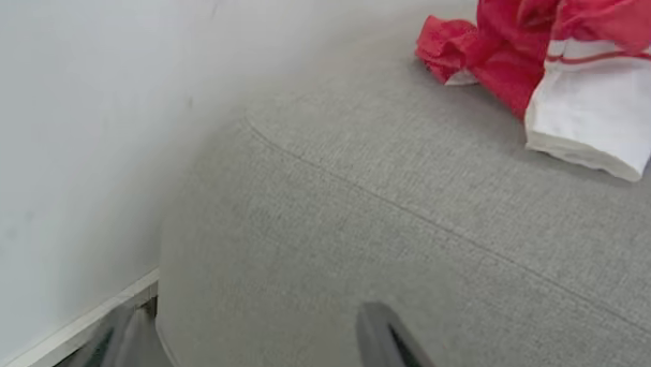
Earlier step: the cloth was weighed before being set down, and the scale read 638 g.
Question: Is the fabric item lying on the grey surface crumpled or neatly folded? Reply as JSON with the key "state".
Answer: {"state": "crumpled"}

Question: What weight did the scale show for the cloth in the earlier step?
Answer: The scale showed 638 g.

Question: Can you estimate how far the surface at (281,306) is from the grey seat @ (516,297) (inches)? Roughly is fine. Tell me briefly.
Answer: They're about 5 in apart.

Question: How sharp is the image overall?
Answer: Somewhat soft and slightly blurry

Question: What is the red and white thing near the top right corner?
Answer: It is a crumpled piece of red and white fabric.

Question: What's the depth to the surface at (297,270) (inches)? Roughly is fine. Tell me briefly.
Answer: It's about 12 in away.

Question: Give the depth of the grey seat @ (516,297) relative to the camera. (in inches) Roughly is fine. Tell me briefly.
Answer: Depth: 11 in.

